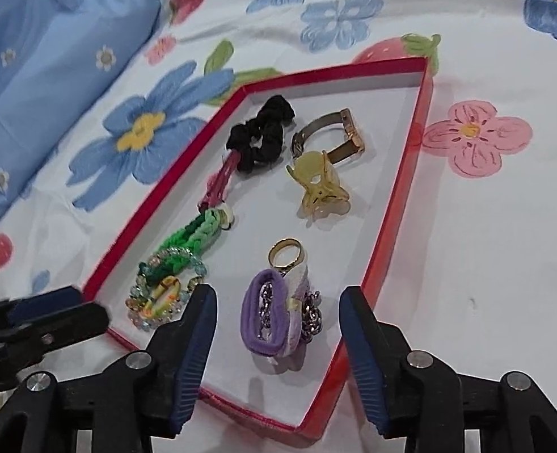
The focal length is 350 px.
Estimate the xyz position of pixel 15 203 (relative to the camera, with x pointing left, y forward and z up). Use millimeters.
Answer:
(478, 504, 33)

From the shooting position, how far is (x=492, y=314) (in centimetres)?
14.1

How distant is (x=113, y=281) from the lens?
0.865 ft

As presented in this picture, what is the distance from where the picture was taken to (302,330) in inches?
6.90

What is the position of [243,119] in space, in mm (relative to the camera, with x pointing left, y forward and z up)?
(36, 351, 111)

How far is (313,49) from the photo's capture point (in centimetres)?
38.4

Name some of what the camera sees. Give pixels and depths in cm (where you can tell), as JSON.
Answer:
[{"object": "light blue pillow", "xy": [1, 87], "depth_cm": 54.9}, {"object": "shallow red-rimmed tray", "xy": [404, 166], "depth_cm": 18.7}, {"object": "small yellow hair tie", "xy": [164, 295]}]

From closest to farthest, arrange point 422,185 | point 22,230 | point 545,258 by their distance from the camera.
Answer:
1. point 545,258
2. point 422,185
3. point 22,230

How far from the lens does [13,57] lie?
564mm

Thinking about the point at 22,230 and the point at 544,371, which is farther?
the point at 22,230

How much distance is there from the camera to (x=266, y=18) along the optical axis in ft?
1.41

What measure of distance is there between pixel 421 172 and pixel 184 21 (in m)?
0.57

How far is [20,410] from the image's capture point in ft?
0.18

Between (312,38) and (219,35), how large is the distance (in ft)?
0.60

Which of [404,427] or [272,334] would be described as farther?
[272,334]

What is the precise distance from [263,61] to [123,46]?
0.38 meters

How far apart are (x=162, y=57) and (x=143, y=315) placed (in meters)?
0.49

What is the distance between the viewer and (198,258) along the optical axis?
24.3 cm
